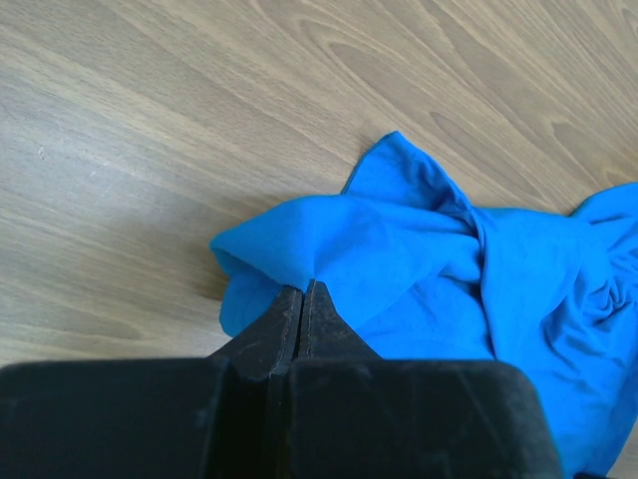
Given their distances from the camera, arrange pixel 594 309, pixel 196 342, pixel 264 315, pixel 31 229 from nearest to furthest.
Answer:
pixel 264 315, pixel 31 229, pixel 196 342, pixel 594 309

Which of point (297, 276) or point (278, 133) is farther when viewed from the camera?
point (278, 133)

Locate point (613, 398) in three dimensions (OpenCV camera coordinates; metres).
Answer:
(0.327, 0.172, 0.432)

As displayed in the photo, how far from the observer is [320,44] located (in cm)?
25.4

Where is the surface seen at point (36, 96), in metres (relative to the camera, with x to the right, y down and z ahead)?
(-0.138, -0.072, 0.186)

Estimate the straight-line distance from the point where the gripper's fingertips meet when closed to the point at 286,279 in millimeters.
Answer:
20

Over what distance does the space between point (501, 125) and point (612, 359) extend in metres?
0.292

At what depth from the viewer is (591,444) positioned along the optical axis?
0.416 m

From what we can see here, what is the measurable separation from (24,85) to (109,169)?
0.051m

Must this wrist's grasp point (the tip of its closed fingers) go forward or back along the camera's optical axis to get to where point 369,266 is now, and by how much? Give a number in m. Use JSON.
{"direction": "forward", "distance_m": 0.076}

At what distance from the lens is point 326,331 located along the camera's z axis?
0.306ft

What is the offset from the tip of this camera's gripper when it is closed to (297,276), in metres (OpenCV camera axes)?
(-0.004, -0.003, 0.017)

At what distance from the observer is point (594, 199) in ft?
1.316

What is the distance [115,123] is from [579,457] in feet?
1.704

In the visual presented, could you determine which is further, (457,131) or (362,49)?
(457,131)

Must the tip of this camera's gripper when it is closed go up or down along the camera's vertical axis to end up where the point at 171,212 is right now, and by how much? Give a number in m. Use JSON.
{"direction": "up", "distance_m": 0.035}

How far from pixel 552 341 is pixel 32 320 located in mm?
405

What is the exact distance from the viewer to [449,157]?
31.2cm

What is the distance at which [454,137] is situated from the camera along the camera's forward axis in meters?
0.313

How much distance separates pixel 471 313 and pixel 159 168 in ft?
0.782

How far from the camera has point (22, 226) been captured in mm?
186

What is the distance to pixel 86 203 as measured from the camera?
0.198m

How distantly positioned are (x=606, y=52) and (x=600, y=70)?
22mm

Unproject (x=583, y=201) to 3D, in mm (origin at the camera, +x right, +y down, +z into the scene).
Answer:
(273, -46, 403)

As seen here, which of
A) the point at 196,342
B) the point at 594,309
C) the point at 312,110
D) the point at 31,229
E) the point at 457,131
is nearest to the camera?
the point at 31,229

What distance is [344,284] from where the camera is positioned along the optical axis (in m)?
0.217

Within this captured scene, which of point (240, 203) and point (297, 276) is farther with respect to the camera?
point (240, 203)
